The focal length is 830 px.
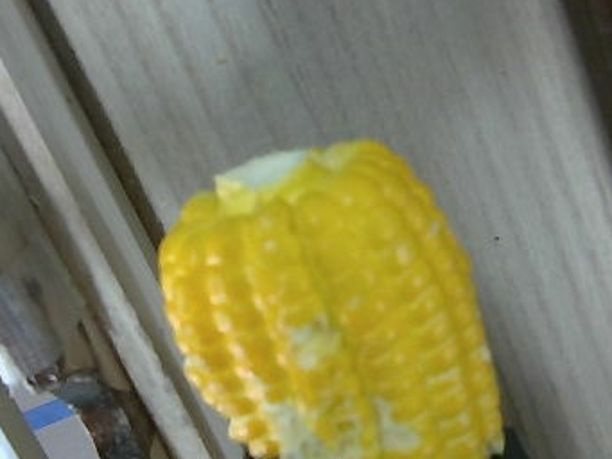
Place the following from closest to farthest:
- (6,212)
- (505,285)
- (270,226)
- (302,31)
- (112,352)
(270,226) < (6,212) < (112,352) < (302,31) < (505,285)

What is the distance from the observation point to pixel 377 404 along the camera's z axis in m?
0.136

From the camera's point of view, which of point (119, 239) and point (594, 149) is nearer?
point (119, 239)

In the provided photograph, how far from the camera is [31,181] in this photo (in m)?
0.186

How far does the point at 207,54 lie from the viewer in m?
0.219

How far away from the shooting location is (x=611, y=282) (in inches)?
9.53

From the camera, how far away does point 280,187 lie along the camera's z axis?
13.6 cm

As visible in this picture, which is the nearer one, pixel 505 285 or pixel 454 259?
pixel 454 259

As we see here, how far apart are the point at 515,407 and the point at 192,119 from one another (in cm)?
12.8

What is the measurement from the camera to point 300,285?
13.0cm

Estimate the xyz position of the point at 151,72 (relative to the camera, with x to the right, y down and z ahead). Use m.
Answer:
(-0.041, -0.042, 0.219)

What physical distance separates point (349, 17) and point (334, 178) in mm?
96

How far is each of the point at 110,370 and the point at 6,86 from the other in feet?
0.221

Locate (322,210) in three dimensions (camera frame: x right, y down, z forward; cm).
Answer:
(0.3, -0.3, 13.1)

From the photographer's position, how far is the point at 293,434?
138 mm

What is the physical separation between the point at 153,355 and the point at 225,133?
0.063m

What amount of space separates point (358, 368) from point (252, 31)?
0.114 metres

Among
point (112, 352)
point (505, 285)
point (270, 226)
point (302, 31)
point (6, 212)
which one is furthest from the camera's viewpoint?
point (505, 285)

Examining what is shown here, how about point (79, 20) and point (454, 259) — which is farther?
point (79, 20)

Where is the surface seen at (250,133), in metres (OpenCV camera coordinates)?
(-0.015, -0.026, 0.225)

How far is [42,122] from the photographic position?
0.188 m

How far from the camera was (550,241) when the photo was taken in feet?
0.781

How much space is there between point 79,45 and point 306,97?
2.40 inches
